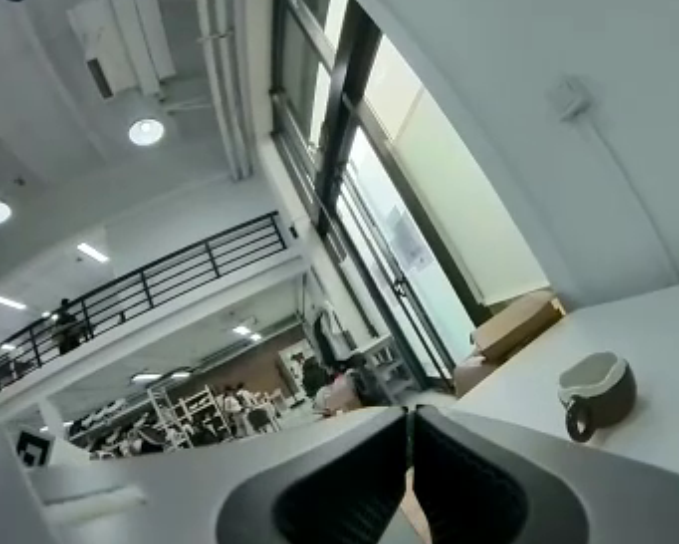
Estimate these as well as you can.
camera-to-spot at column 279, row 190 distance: 4.8 m
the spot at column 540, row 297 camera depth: 0.8 m
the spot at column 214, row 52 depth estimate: 3.5 m
